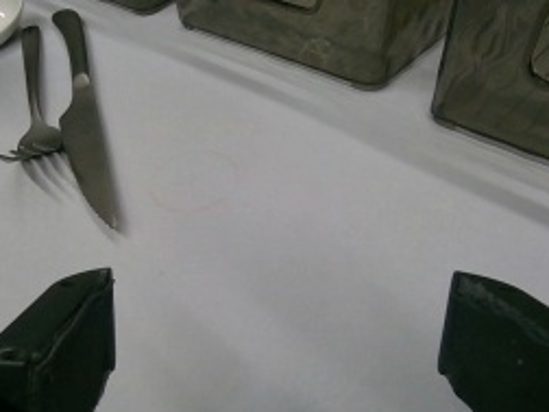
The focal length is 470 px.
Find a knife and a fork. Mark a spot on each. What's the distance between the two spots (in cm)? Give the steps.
Knife: pixel (81, 123), depth: about 24.1 cm
Fork: pixel (40, 142), depth: about 23.6 cm
Difference in the image plane: about 2.2 cm
Depth difference = 24.1 - 23.6 = 0.5 cm
Distance = sqrt(difference in the image plane^2 + depth difference^2) = sqrt(2.2^2 + 0.5^2) = 2.3 cm
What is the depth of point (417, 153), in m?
0.199
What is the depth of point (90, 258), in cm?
18.7
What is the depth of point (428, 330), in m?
0.148
